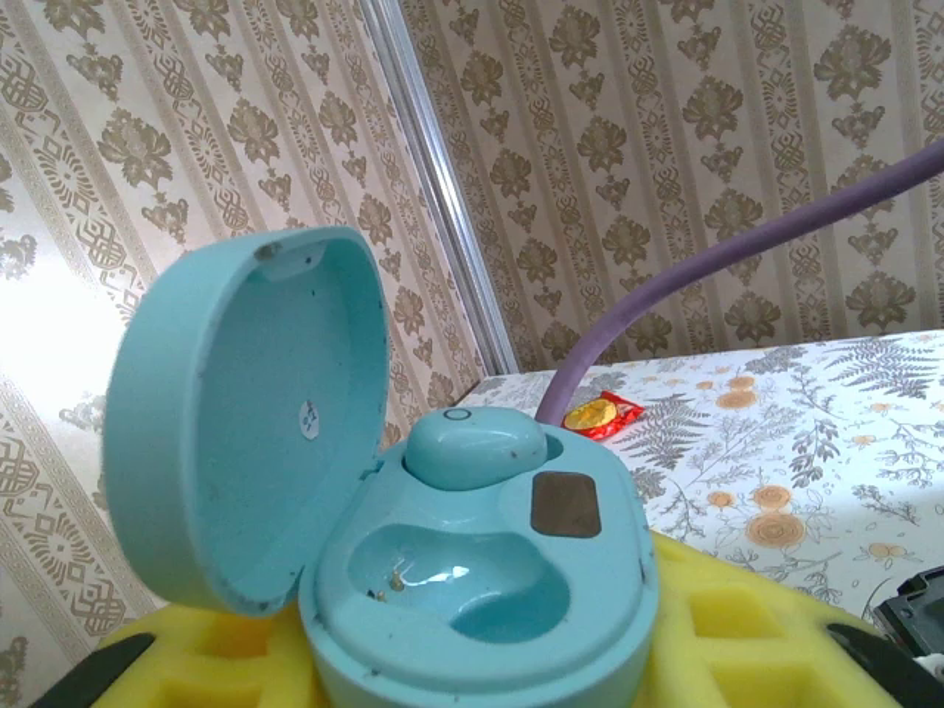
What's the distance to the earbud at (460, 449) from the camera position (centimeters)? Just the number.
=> 8.3
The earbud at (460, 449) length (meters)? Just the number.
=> 0.021
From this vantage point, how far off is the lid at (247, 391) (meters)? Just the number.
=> 0.067
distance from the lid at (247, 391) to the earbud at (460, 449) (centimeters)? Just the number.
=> 3.1
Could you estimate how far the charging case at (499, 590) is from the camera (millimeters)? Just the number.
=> 65
